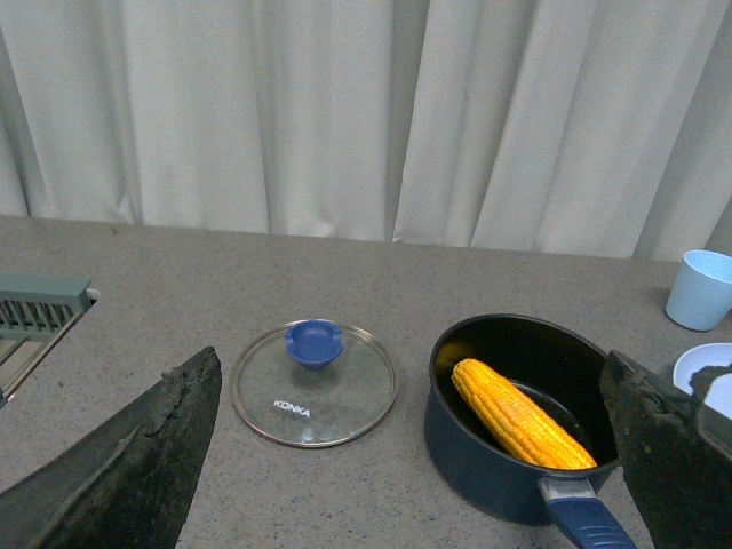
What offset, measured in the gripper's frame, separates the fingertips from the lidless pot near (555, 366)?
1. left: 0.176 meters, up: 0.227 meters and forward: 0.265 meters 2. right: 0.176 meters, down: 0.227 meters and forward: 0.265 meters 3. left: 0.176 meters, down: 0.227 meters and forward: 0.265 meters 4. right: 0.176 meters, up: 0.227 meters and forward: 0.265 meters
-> 2
